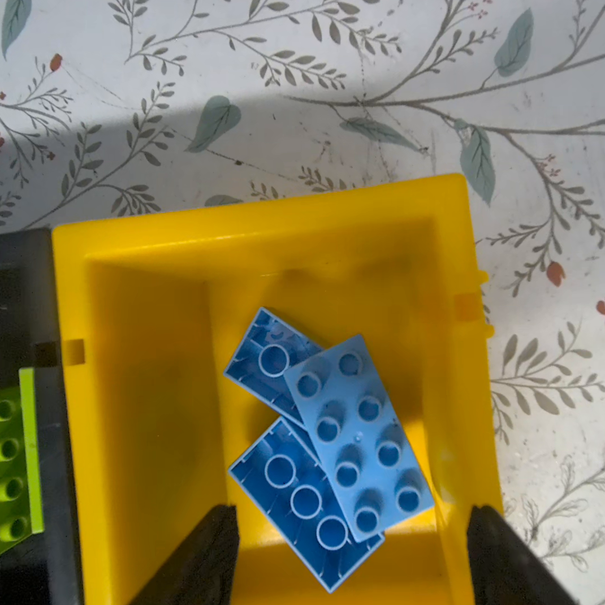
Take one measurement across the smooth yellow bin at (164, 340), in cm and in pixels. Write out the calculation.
True size ~ 12.0 cm
Opposite edges: (72, 450), (491, 413)
Size in the image = sqrt((491 - 72)**2 + (450 - 413)**2) = 421 px
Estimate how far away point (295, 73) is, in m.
0.189
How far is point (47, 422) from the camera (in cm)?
11.1
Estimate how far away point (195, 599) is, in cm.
7.4
